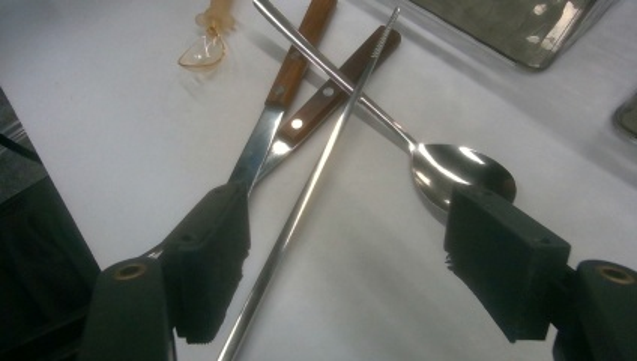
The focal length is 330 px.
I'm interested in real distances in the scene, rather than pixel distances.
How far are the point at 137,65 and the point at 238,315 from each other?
0.601 ft

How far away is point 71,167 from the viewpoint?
0.641ft

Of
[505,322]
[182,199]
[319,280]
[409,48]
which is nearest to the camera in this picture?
[505,322]

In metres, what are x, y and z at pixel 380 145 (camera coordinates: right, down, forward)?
(0.034, -0.019, 0.178)

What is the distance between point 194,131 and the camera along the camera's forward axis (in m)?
0.196

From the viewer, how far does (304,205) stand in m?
0.168

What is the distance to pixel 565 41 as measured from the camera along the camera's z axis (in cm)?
16.7

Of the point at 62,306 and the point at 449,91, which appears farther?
the point at 62,306

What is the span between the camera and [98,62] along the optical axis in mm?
231

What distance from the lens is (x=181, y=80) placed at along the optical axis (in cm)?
21.4

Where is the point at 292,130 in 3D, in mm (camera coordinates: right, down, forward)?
(-14, -27, 176)

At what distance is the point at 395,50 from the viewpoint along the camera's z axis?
204 millimetres

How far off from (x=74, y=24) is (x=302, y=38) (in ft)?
0.621

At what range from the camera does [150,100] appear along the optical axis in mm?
210

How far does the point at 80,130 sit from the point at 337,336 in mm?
200

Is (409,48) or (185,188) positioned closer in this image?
(185,188)

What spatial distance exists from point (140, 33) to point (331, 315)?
0.235m

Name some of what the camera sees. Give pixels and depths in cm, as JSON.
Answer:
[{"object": "metal spoon", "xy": [458, 173], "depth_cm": 15.5}]
